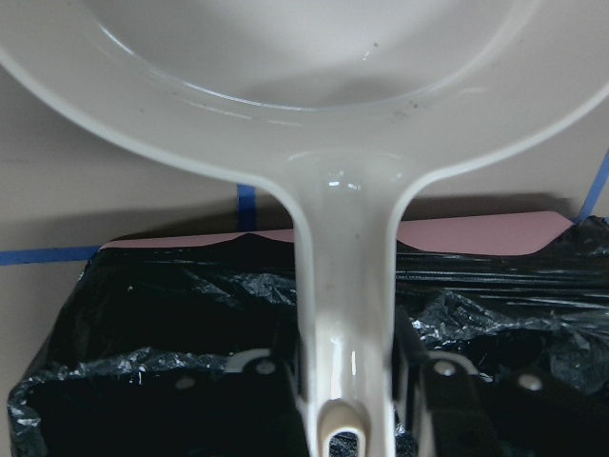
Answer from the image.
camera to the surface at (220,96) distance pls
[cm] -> 17.7 cm
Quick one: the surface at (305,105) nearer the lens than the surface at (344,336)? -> no
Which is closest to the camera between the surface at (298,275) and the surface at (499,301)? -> the surface at (298,275)
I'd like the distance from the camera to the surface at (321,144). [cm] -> 15.8 cm
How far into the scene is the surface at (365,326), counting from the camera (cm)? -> 13.9 cm
